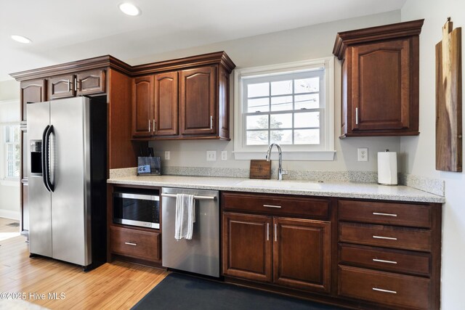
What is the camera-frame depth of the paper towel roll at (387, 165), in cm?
192.8
